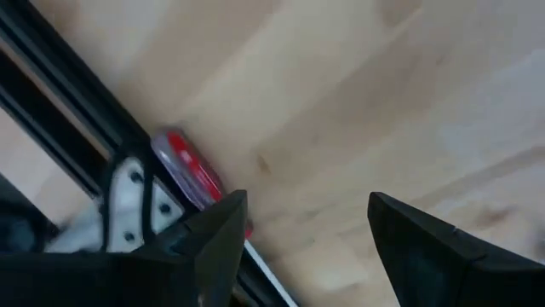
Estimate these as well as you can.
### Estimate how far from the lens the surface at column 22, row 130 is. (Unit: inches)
8.8

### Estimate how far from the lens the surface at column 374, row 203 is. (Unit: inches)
3.9

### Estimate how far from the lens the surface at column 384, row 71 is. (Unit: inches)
5.5

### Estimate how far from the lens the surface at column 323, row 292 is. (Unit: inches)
8.7

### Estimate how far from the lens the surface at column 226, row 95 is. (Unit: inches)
6.7

